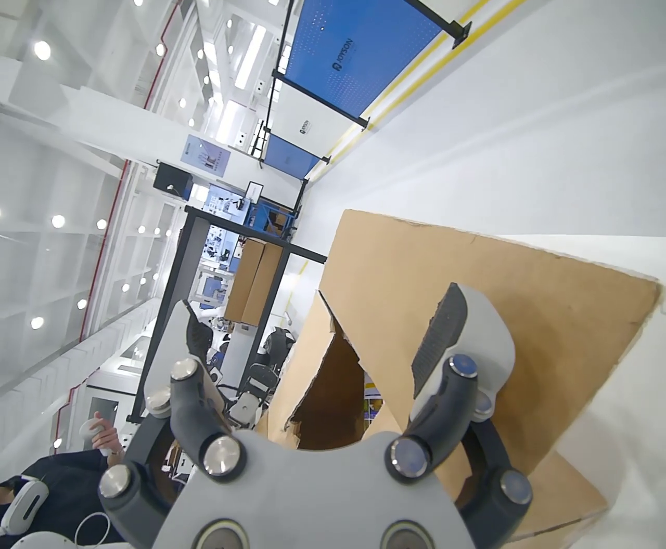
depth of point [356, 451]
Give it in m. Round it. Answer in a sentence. The depth of point [356, 451] is 0.06m.
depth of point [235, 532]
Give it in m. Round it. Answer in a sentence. The depth of point [235, 532] is 0.05m.
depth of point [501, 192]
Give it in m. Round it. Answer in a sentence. The depth of point [501, 192] is 0.99m.
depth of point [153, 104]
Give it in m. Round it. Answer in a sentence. The depth of point [153, 104] is 4.09m.
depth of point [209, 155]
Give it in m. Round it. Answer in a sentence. The depth of point [209, 155] is 3.77m.
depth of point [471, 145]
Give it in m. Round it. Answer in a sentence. The depth of point [471, 145] is 1.23m.
